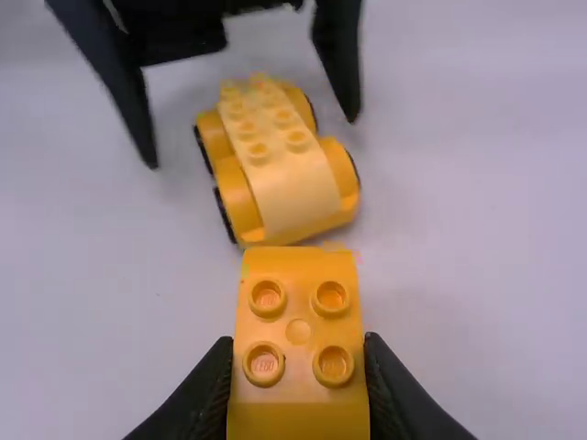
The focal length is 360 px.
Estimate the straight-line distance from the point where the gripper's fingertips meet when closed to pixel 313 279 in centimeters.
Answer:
2.1

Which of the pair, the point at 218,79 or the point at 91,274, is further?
the point at 218,79

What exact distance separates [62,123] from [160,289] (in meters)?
0.165

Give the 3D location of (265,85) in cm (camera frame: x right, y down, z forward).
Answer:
(-1.4, -6.8, 17.7)

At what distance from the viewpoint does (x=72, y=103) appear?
10.19 inches

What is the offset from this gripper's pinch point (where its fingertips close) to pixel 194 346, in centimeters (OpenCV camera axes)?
(-4.0, 1.3, 4.5)

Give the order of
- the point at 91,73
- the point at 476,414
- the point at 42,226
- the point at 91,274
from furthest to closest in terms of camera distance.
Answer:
1. the point at 91,73
2. the point at 42,226
3. the point at 91,274
4. the point at 476,414

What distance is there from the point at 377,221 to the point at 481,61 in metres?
0.157

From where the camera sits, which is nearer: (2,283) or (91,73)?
(2,283)

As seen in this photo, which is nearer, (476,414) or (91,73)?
(476,414)

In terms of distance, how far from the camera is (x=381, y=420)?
0.074 m

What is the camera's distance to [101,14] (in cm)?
13.8

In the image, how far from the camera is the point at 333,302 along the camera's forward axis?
0.096 meters

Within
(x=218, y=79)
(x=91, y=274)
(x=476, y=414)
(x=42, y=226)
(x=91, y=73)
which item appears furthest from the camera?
(x=91, y=73)

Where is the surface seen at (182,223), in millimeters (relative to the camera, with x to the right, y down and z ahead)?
(-56, -1, 179)

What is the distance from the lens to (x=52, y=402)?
13.3cm

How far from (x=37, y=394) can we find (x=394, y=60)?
0.273 m

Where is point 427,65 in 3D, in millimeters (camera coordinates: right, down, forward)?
(91, -108, 244)

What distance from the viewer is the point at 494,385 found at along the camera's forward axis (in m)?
0.122

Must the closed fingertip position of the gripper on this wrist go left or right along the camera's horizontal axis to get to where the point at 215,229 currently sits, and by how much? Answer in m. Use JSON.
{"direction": "left", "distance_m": 0.039}

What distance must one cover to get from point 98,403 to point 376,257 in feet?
0.402

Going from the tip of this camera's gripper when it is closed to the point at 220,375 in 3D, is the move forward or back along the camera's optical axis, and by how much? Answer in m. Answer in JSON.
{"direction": "back", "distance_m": 0.022}

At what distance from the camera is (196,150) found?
8.36 inches

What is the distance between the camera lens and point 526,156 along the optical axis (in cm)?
18.5

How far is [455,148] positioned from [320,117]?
0.261 feet

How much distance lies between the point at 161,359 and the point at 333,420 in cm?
8.5

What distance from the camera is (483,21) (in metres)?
0.274
